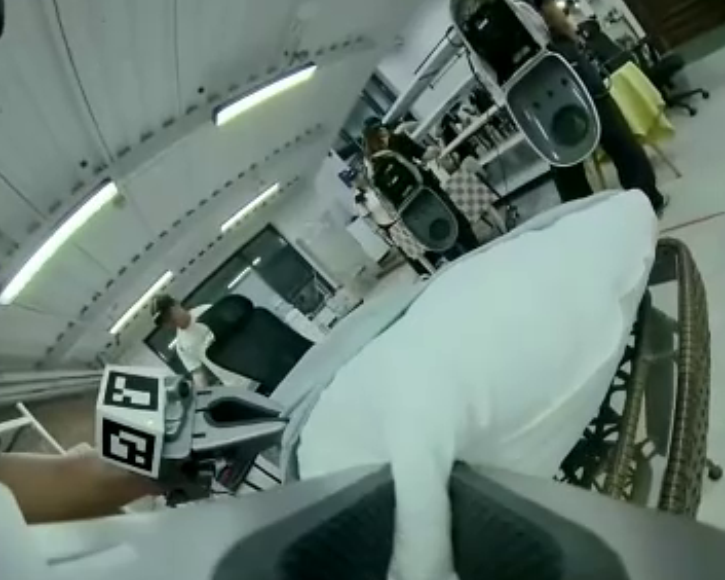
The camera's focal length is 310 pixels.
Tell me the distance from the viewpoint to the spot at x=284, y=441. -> 30.1 centimeters.
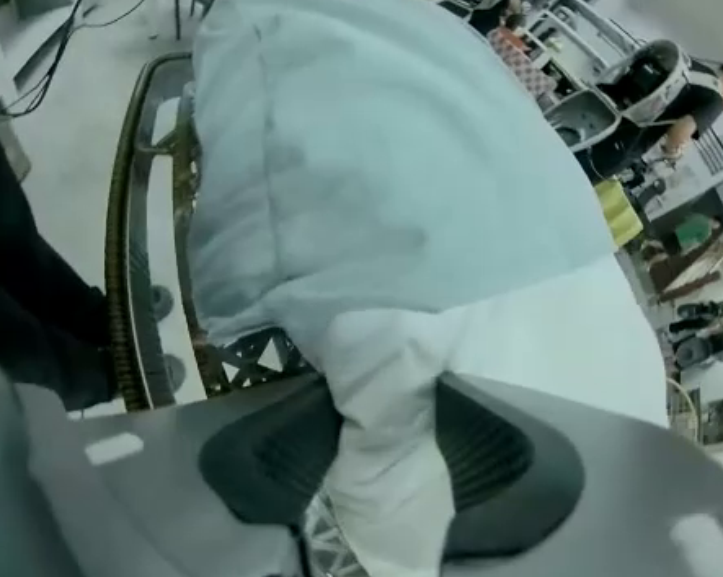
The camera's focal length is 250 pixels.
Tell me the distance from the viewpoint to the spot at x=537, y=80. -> 144.6 centimeters.
